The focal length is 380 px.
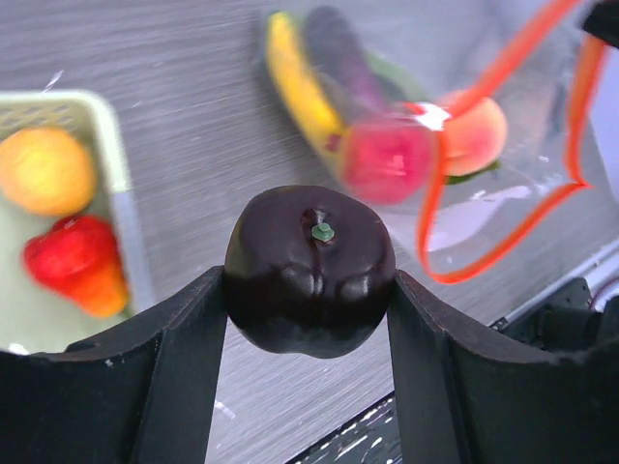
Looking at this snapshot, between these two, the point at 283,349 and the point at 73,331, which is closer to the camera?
the point at 283,349

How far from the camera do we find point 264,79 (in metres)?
0.366

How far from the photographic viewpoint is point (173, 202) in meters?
0.324

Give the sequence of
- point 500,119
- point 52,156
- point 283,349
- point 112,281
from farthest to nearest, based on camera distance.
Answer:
point 500,119
point 112,281
point 52,156
point 283,349

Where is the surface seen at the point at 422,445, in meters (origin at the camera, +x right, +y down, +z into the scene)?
(0.028, 0.053, 0.095)

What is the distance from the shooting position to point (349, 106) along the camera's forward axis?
314 millimetres

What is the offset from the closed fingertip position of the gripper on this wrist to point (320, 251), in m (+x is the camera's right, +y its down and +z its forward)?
(0.006, -0.011, -0.030)

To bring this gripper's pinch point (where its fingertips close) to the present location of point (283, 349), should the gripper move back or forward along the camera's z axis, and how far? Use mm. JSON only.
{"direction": "back", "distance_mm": 22}

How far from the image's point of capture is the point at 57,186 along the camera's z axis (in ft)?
0.796

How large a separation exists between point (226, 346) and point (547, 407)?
1.019ft

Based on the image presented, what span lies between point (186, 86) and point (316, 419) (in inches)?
13.05

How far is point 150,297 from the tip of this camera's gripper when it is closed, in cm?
13.2

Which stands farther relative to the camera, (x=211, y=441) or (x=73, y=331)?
(x=211, y=441)

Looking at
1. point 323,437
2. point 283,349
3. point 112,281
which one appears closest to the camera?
point 283,349

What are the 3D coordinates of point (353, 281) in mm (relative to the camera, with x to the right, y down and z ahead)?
(14, 15, 118)

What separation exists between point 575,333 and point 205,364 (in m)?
0.478

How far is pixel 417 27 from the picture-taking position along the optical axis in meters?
0.450

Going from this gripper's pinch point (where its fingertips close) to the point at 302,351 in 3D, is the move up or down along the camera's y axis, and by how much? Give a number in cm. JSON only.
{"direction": "down", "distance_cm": 2.3}

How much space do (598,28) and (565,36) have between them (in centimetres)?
42.0

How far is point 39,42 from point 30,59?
0.052 feet

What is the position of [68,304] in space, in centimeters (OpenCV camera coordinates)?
(-18.3, 5.4, 28.5)

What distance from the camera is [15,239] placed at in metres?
0.275

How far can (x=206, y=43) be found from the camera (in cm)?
34.6

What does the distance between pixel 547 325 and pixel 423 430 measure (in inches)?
18.57

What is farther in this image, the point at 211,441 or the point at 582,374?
the point at 211,441

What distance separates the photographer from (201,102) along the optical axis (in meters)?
0.340

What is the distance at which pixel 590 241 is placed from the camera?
55.8 cm
